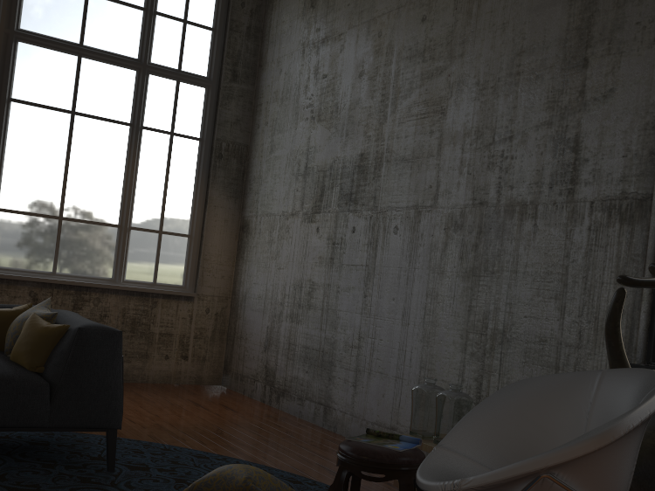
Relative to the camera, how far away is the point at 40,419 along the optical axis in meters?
4.20

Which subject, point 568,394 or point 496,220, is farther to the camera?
point 496,220

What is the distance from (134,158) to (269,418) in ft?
10.1

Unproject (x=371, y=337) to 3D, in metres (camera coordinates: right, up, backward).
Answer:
(0.35, -0.73, -6.10)

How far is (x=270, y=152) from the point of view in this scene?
8.08 m

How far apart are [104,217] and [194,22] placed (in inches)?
90.0

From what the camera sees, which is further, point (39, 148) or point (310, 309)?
point (39, 148)

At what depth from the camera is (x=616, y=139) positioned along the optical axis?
170 inches

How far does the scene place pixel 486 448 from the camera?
114 inches

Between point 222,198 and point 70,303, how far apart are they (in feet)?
6.30

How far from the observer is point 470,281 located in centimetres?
520

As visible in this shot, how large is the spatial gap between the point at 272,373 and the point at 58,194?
270cm

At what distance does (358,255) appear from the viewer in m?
6.41

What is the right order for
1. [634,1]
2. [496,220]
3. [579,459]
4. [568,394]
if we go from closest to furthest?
[579,459], [568,394], [634,1], [496,220]

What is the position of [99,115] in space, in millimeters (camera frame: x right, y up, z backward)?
(-2265, 1284, -7787)

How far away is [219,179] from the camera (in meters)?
8.38

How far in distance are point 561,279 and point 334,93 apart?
129 inches

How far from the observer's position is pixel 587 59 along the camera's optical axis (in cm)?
458

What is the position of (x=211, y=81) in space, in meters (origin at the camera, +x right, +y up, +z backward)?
(-1.23, 1.74, -8.36)

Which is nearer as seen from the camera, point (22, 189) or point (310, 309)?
point (310, 309)

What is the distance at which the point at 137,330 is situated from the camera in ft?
26.0

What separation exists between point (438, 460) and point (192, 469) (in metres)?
2.29

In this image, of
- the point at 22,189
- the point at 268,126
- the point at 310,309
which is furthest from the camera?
the point at 268,126
